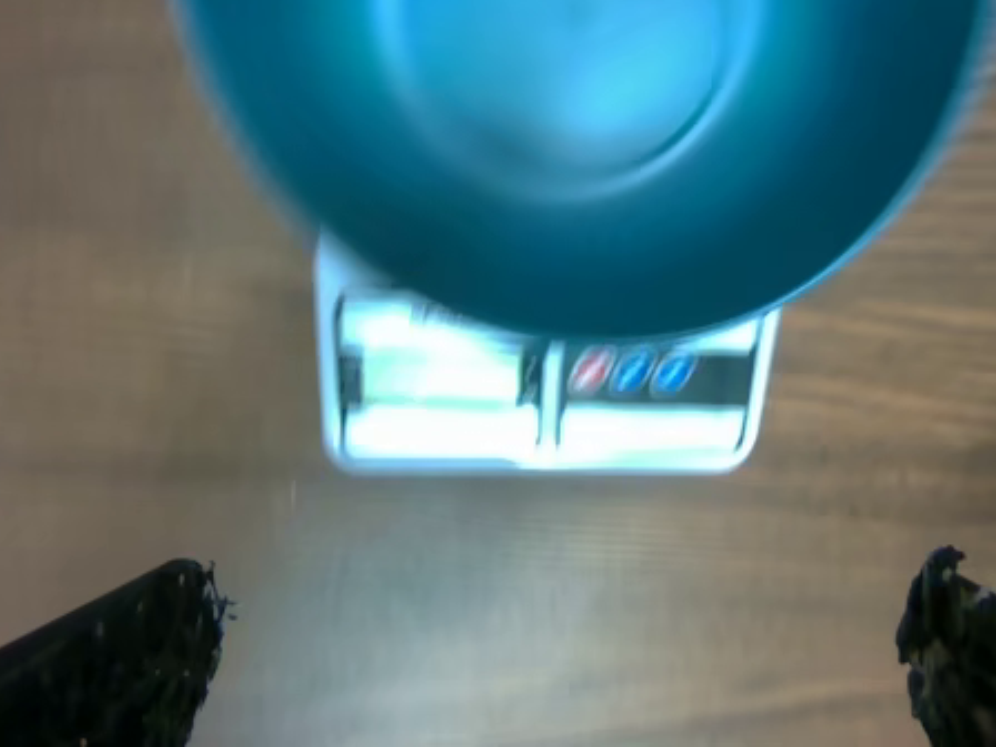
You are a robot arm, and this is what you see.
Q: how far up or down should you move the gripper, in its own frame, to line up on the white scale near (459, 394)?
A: Down by 1.9 inches
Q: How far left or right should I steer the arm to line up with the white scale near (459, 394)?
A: Left by 1.5 inches
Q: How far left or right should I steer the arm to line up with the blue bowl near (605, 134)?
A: Right by 0.4 inches
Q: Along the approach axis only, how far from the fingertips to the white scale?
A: About 5.5 inches
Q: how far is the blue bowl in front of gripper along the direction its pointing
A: About 5.9 inches
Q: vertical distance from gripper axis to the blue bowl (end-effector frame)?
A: Up by 1.4 inches
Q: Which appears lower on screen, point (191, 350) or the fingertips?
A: The fingertips
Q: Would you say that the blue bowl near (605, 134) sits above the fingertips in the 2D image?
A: Yes
